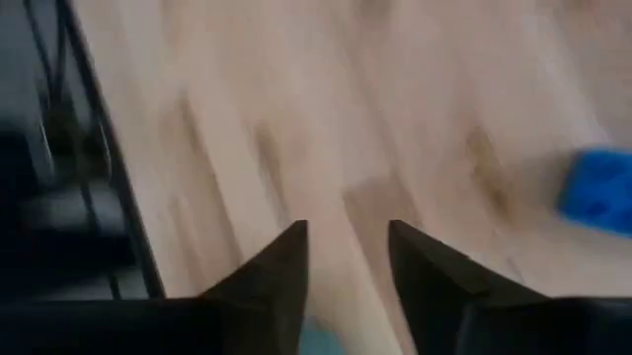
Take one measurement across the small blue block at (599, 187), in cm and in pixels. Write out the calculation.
True size ~ 3.6 cm
Edges: (594, 226), (605, 149)
Apparent size = sqrt((605 - 594)**2 + (226 - 149)**2) = 78 px
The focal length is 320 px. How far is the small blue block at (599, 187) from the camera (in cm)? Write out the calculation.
Distance = focal length * true size / apparent size = 320 * 3.6 / 78 = 14.8 cm
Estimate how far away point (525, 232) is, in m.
0.166
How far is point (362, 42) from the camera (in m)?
0.198
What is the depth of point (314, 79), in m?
0.213
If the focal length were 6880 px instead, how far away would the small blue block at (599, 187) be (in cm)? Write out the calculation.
Distance = focal length * true size / apparent size = 6880 * 3.6 / 78 = 317.5 cm
